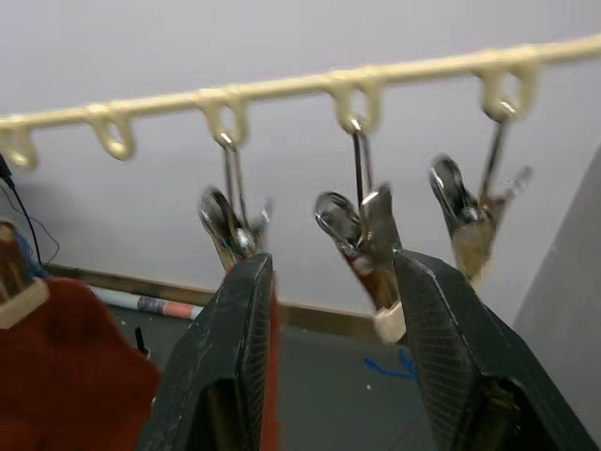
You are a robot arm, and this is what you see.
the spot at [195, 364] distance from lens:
6.1 centimetres.
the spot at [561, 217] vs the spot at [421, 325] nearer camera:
The spot at [421, 325].
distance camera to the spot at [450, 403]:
6.8 centimetres.
